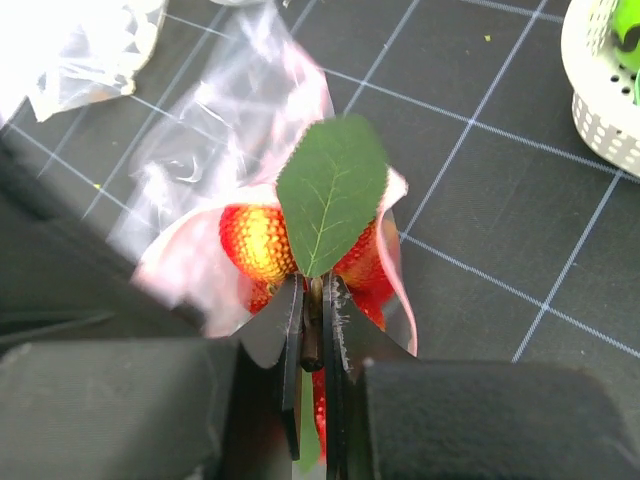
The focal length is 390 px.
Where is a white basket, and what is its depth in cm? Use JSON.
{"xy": [605, 112], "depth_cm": 20.2}
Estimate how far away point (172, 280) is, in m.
0.13
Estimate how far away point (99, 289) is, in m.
0.11
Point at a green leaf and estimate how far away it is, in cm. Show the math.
Position in the image: (332, 182)
Endpoints: (285, 165), (370, 219)
Size in the image = √((370 − 285)² + (219 − 165)²) = 101 px
True size ≈ 3.7 cm
Distance from the camera = focal length × true size ÷ size in the image = 390 × 3.7 ÷ 101 = 14.3 cm
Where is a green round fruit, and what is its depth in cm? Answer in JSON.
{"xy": [621, 24], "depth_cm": 24.7}
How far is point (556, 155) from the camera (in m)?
0.29
